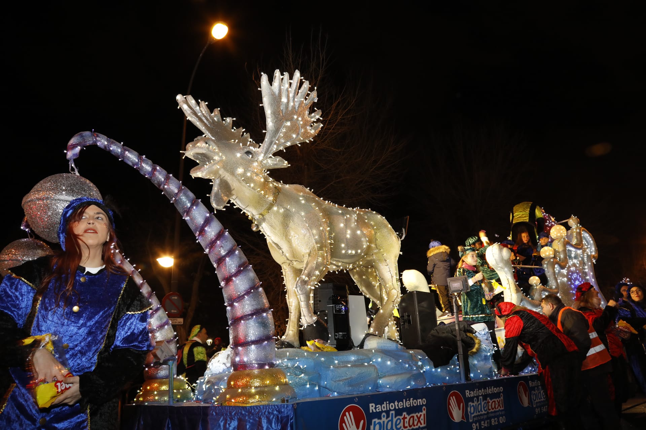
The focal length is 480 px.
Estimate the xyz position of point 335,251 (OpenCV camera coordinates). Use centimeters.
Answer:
(13, 37, 484)

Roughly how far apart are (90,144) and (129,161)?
0.30 m

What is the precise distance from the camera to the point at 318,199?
502cm

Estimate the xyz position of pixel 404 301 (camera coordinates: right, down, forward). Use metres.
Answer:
(1.10, 1.16, 6.46)

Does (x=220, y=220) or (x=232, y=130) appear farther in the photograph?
(x=220, y=220)

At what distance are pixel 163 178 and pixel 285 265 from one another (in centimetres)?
155

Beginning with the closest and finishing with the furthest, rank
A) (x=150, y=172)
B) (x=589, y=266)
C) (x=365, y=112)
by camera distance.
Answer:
1. (x=150, y=172)
2. (x=589, y=266)
3. (x=365, y=112)

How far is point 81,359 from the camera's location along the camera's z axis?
2236 millimetres

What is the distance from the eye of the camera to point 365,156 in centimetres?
1229

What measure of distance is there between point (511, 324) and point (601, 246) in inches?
675

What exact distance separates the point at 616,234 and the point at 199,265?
16696 mm

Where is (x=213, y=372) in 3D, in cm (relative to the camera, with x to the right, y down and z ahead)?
(-99, 143, 432)

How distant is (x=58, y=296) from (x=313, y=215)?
267 cm

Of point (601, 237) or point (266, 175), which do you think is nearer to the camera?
point (266, 175)

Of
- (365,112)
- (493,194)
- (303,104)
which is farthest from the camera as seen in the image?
(493,194)

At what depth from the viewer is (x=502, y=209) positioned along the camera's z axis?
1847 cm

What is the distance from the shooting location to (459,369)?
207 inches

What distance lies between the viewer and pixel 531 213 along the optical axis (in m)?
10.7

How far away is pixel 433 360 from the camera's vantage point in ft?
16.9

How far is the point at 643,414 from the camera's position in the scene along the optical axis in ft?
24.5

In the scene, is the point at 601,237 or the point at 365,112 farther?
the point at 601,237

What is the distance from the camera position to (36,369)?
2.01 m

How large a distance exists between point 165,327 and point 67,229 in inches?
64.9
